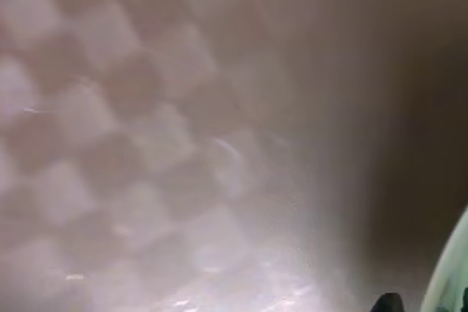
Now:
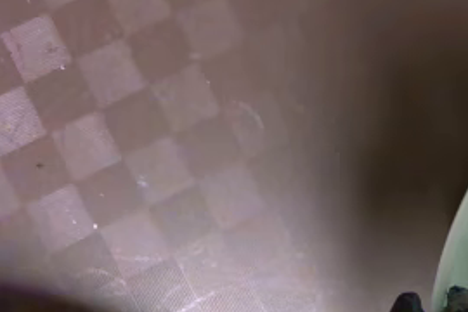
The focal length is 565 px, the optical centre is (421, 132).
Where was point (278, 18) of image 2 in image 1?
[255, 45]
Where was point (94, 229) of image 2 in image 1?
[74, 281]
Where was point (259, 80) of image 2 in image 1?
[238, 114]
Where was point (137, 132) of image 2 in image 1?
[113, 176]
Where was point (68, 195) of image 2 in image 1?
[46, 244]
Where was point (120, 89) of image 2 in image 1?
[93, 130]
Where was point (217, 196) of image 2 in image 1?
[200, 241]
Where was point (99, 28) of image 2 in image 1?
[69, 66]
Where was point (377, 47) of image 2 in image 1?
[364, 72]
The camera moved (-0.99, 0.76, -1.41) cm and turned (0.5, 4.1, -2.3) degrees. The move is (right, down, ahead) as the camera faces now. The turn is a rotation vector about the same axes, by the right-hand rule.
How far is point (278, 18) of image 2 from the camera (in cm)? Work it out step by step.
Match in image 1: (255, 45)
Lens distortion: small
Corrected for the turn = (255, 45) rotated by (-0.5, -4.1, 2.3) degrees = (214, 40)
Shift in x = 214 − 278 = -64 px
Pixels from centre = 214 − 421 = -207 px
Depth = (focal length × move right − pixels from centre × move ahead) / shift = (565 × (-0.99) − (-207) × (-1.41)) / (-64) = (-559.35 − 291.87) / (-64) = -851.22 / (-64) = 13.3 cm
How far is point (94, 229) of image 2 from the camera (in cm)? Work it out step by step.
Match in image 1: (74, 281)
Lens distortion: small
Corrected for the turn = (74, 281) rotated by (-0.5, -4.1, 2.3) degrees = (9, 278)
Shift in x = 9 − 94 = -85 px
Pixels from centre = 9 − 421 = -412 px
Depth = (focal length × move right − pixels from centre × move ahead) / shift = (565 × (-0.99) − (-412) × (-1.41)) / (-85) = (-559.35 − 580.92) / (-85) = -1140.27 / (-85) = 13.4 cm
